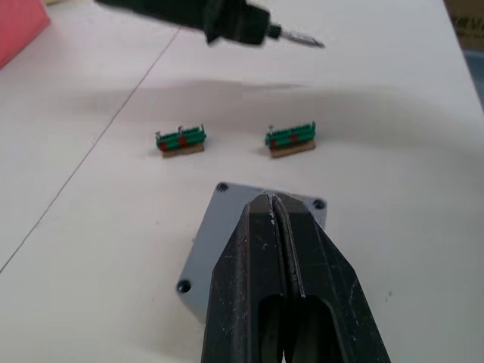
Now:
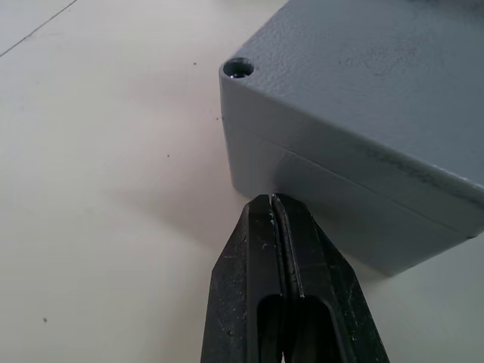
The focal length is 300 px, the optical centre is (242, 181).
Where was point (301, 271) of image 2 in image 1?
on the gripper
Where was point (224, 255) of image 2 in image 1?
on the gripper
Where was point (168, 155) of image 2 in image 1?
[155, 300]
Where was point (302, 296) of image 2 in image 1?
on the gripper
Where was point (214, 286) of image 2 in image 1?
on the gripper
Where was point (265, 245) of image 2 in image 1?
on the gripper
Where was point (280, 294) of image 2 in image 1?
on the gripper
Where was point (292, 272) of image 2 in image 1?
on the gripper
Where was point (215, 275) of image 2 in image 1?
on the gripper
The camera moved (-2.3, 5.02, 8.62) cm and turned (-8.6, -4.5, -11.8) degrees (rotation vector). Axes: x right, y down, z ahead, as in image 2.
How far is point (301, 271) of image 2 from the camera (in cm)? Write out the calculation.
In image 1: it moves with the camera, so can't triangulate
Depth by eye ≈ 6.0 cm
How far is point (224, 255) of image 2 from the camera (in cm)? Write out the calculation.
In image 1: it moves with the camera, so can't triangulate
Depth by eye ≈ 7.0 cm
